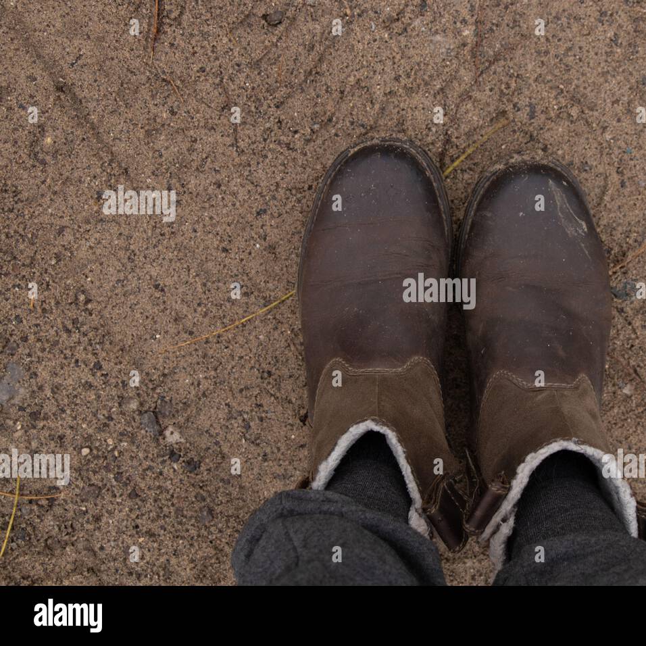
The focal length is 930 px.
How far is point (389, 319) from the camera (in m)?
0.65
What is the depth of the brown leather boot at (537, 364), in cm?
64.9
